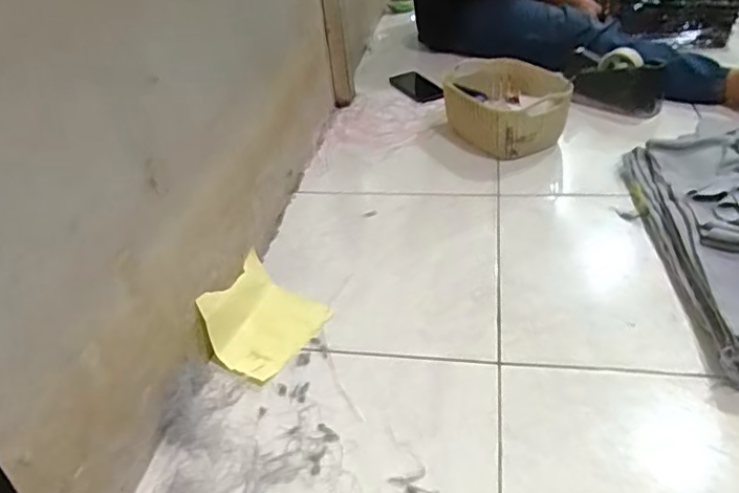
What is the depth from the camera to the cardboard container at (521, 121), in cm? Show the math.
Edge pixels: (443, 98), (571, 98)
Actual span across the line of sight ≈ 26.3 cm
Span in pixels = 571 − 443 = 128 px
Focal length ≈ 600 px
Depth = focal length × actual span / span in pixels = 600 × 26.3 / 128 = 123.3 cm
